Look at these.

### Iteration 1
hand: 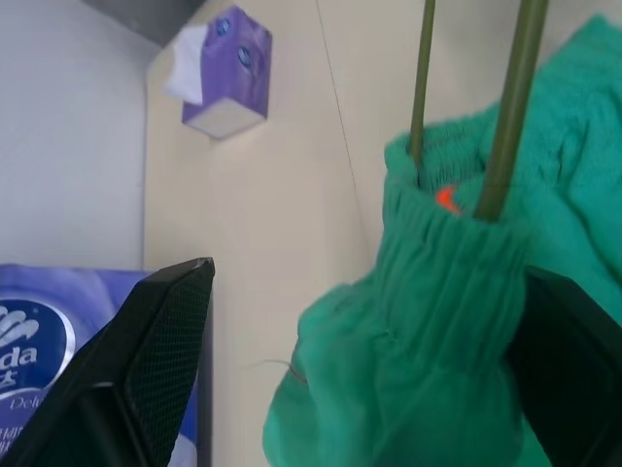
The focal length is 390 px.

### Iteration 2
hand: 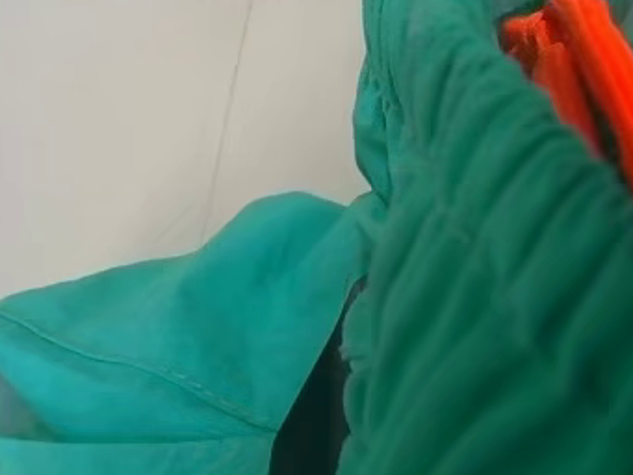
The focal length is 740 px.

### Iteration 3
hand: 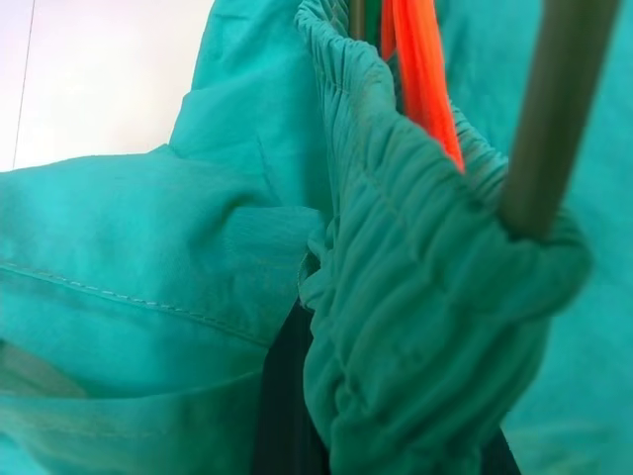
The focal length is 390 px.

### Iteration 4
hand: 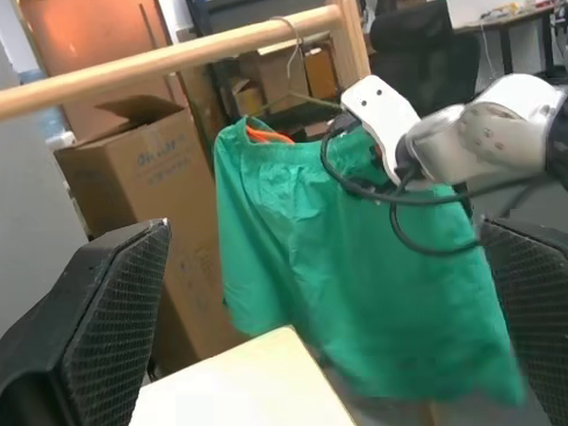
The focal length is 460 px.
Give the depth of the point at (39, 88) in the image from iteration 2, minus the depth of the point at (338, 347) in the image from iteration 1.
26.1 centimeters.

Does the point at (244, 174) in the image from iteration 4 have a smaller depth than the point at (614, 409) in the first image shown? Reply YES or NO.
NO.

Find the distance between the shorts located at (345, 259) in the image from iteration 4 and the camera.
55.8 centimeters.

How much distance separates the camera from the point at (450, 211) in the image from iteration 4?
46.6 centimeters.

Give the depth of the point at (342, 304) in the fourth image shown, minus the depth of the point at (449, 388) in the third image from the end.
51.7 centimeters.

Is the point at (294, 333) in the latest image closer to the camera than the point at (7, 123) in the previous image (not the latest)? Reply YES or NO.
NO.

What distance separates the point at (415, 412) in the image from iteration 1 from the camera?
7.3 centimeters.

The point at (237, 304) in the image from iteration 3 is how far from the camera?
9.4 centimeters.

